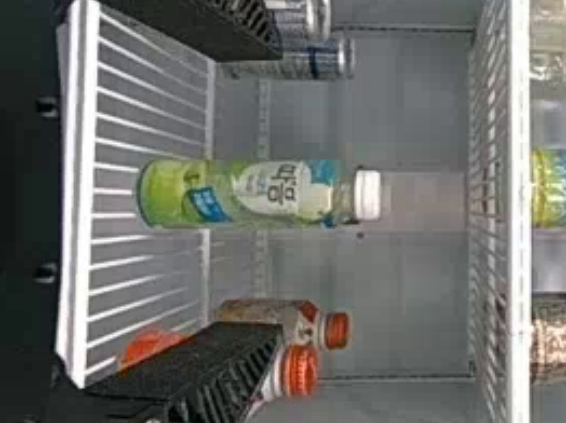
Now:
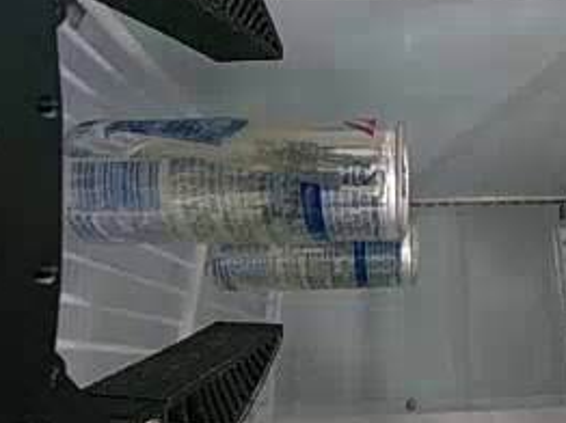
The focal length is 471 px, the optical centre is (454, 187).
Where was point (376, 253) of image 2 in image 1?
[323, 58]
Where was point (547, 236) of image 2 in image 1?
[464, 57]
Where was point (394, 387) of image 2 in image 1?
[349, 156]
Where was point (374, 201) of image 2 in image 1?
[303, 20]
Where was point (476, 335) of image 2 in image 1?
[406, 125]
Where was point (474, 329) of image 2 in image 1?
[405, 121]
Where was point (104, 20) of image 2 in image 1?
out of view
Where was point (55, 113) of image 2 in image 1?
on the gripper
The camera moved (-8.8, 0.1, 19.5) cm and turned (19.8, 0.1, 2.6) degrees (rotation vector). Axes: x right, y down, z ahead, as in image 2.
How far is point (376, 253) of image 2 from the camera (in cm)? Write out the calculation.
Match in image 1: (323, 58)
Lens distortion: small
Corrected for the turn = (323, 58) rotated by (-19.8, -0.1, -2.6) degrees = (324, 230)
Parallax in x = 324 - 376 = -52 px
Pixels from centre = 324 - 454 = -130 px
Depth = (focal length * move right - pixels from centre * move ahead) / parallax = (471 * (-8.8) - (-130) * 19.5) / (-52) = (-4144.8 - (-2535)) / (-52) = -1609.8 / (-52) = 31.0 cm
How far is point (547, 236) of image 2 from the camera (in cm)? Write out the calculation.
Match in image 1: (464, 57)
Lens distortion: small
Corrected for the turn = (464, 57) rotated by (-19.8, -0.1, -2.6) degrees = (461, 223)
Parallax in x = 461 - 547 = -86 px
Pixels from centre = 461 - 454 = 7 px
Depth = (focal length * move right - pixels from centre * move ahead) / parallax = (471 * (-8.8) - 7 * 19.5) / (-86) = (-4144.8 - 136.5) / (-86) = -4281.3 / (-86) = 49.8 cm
